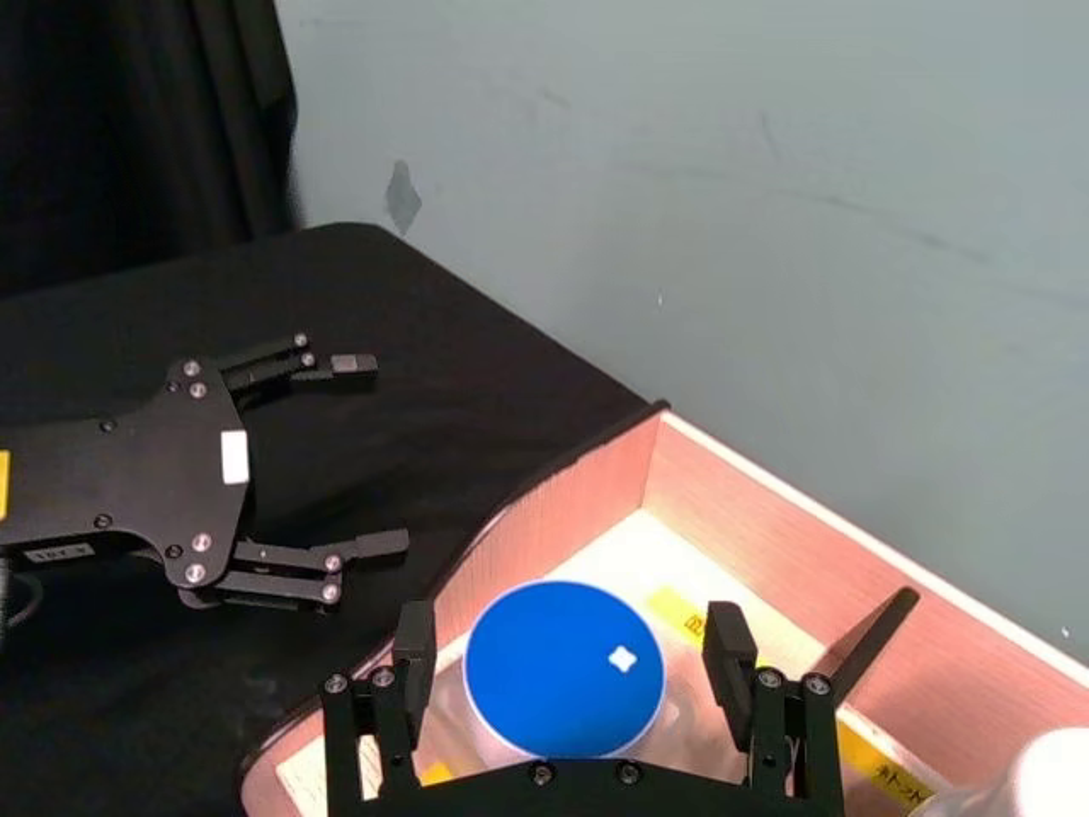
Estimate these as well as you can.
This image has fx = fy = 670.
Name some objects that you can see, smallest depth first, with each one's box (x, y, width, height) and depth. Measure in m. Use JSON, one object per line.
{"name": "wooden box", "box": [242, 412, 847, 405], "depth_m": 0.211}
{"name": "black curtain", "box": [0, 0, 294, 296], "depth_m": 0.758}

